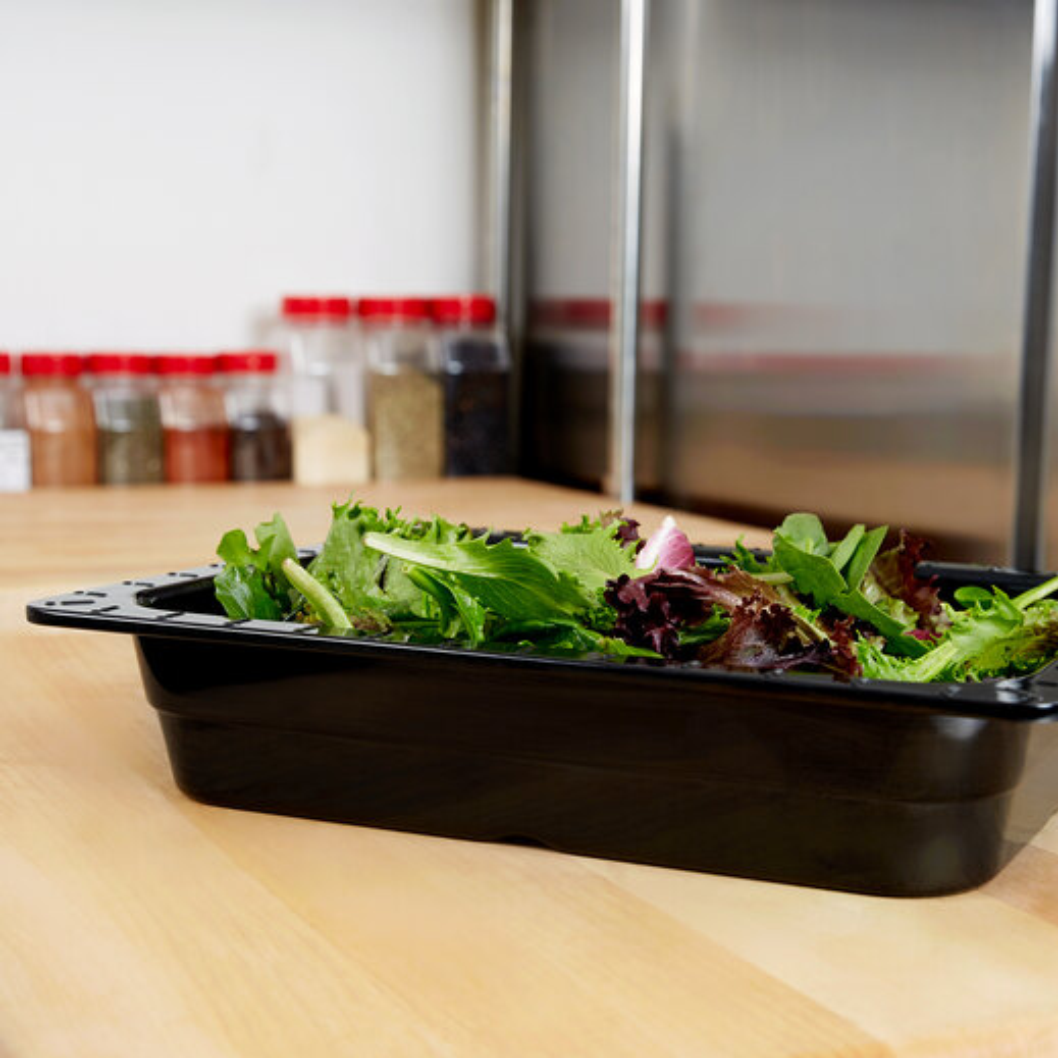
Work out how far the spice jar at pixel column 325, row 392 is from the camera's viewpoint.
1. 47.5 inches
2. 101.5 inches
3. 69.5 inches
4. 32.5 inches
2
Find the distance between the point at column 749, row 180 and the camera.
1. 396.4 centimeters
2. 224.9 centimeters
2
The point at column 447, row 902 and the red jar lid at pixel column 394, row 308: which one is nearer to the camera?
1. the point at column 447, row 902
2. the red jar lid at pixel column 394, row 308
1
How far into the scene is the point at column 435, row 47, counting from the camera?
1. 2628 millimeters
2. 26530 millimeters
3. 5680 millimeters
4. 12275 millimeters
1
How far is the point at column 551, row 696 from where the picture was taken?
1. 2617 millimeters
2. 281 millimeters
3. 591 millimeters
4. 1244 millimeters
4
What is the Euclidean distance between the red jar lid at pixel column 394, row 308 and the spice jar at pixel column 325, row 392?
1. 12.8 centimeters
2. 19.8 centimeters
1
